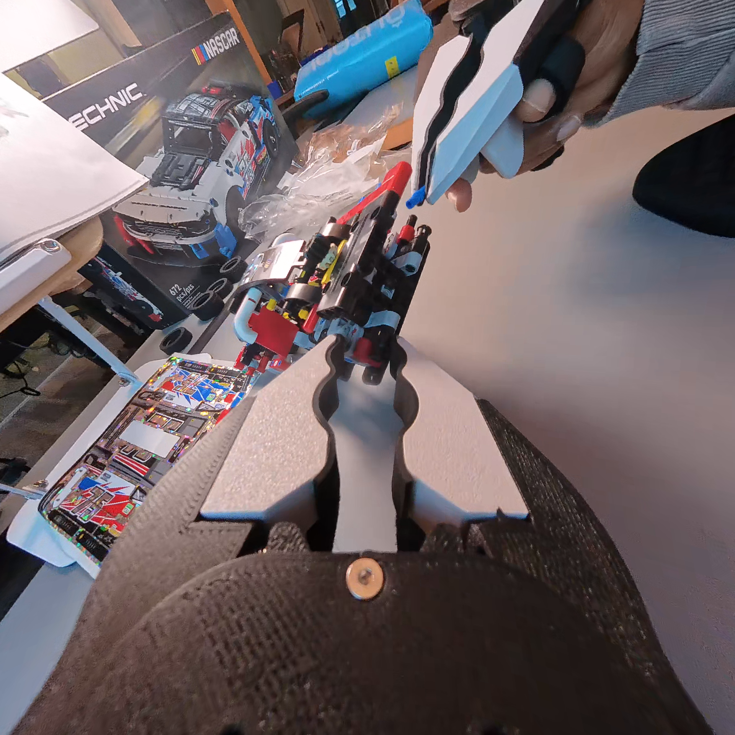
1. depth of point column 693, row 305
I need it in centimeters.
17.8
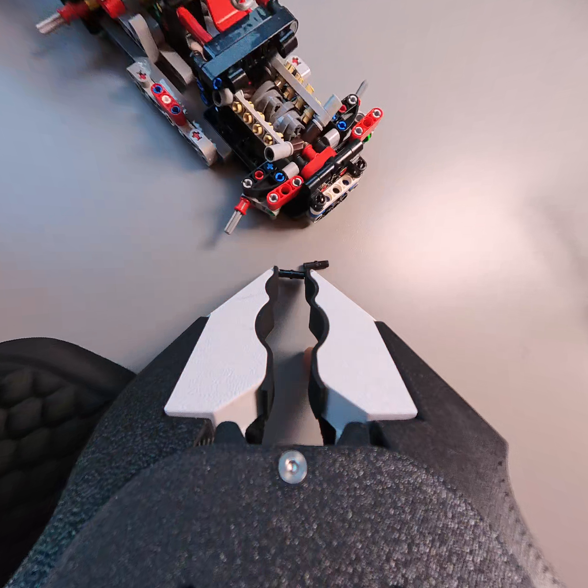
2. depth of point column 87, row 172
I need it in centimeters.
15.6
